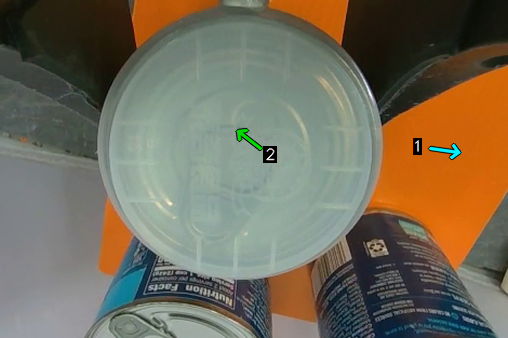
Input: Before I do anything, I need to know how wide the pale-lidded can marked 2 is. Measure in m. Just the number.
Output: 0.065
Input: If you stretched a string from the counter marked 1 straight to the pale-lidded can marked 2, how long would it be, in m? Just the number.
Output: 0.198
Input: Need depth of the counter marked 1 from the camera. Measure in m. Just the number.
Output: 0.244
